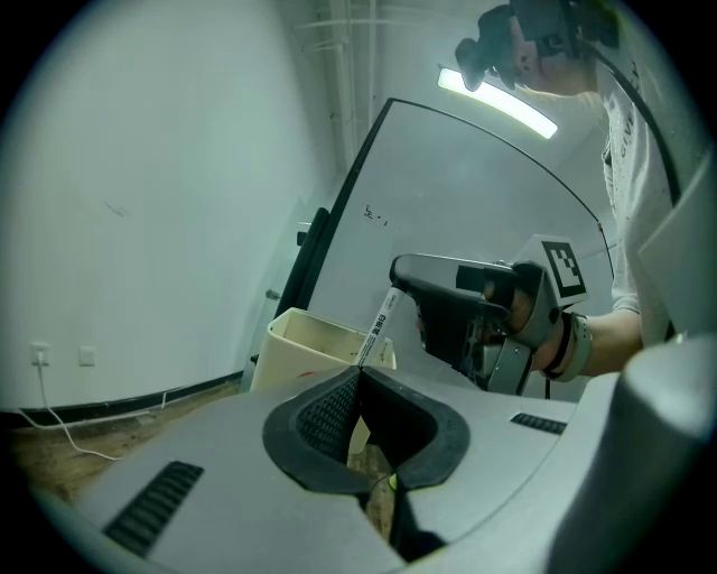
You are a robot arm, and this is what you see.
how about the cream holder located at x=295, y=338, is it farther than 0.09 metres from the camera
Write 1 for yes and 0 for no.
1
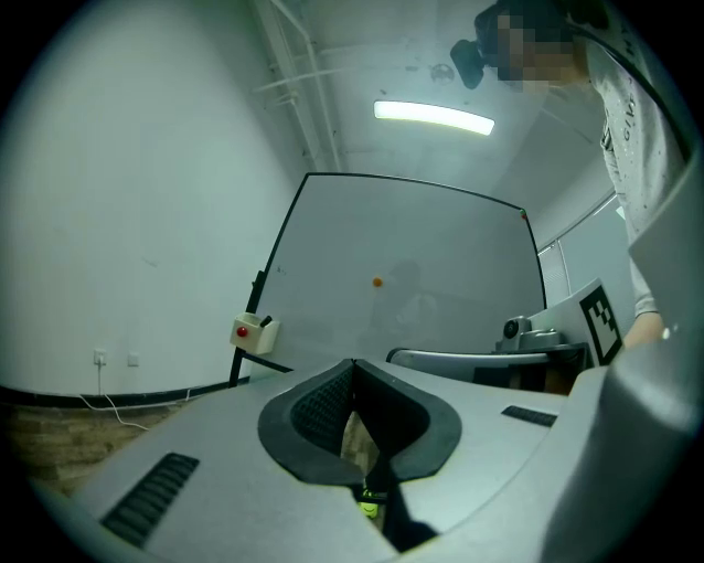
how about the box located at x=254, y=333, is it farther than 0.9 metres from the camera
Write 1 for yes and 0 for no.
0
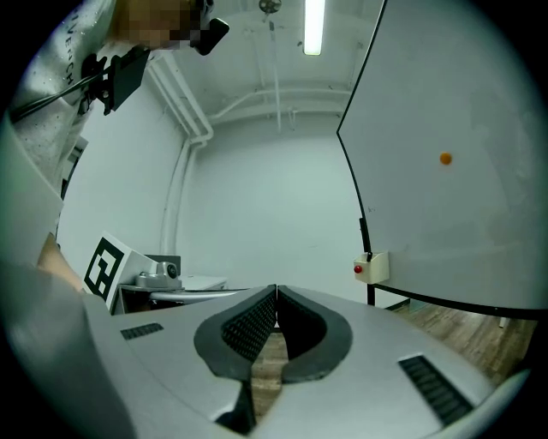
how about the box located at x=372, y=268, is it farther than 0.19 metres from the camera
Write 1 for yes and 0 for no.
1
